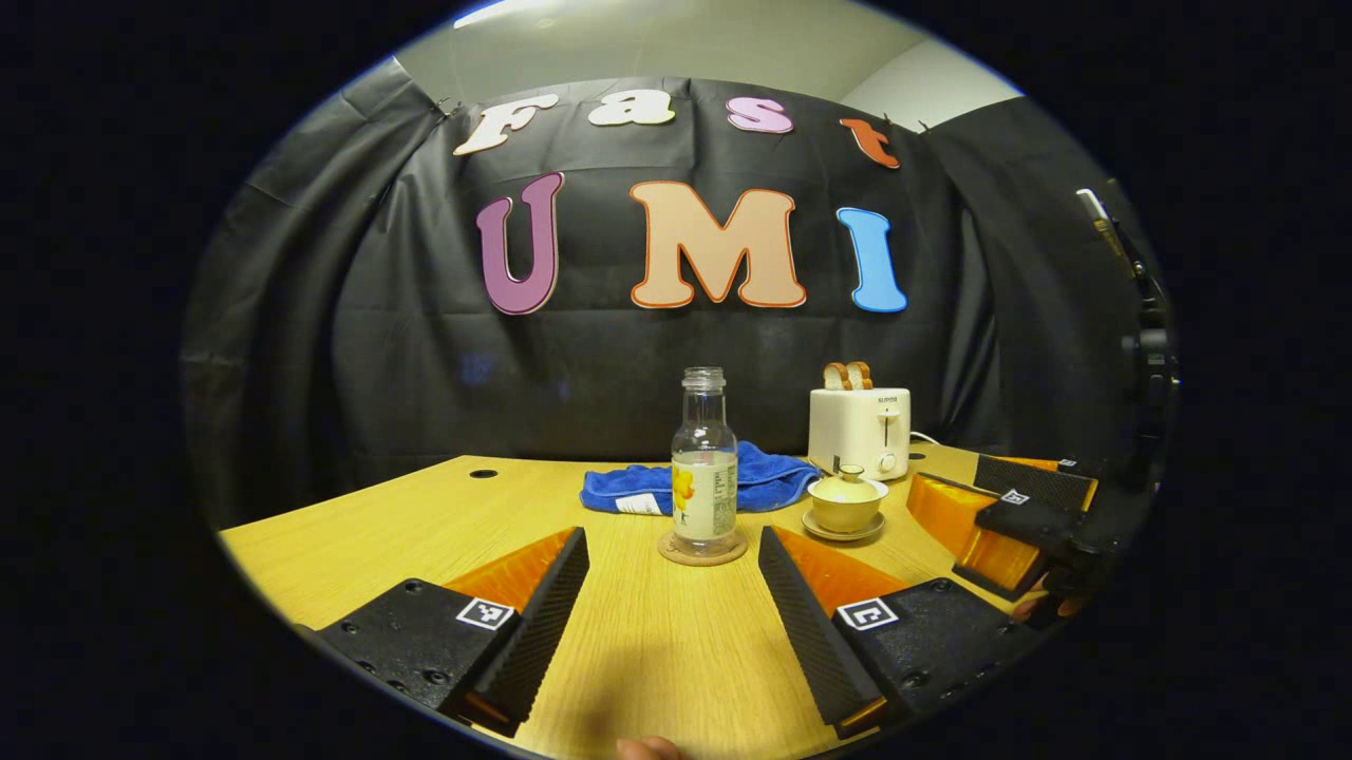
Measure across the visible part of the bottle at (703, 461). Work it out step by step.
Actual size ≈ 5.5 cm
Endpoints: (672, 461), (736, 461)
Size in pixels = 736 − 672 = 64 px
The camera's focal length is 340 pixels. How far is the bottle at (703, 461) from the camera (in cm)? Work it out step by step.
Distance from the camera = focal length × actual size ÷ size in pixels = 340 × 5.5 ÷ 64 = 29.2 cm
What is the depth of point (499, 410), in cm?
62.8
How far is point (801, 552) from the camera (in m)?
0.12
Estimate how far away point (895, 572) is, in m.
0.20
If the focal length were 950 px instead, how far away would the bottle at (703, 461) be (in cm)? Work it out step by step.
Distance from the camera = focal length × actual size ÷ size in pixels = 950 × 5.5 ÷ 64 = 81.6 cm
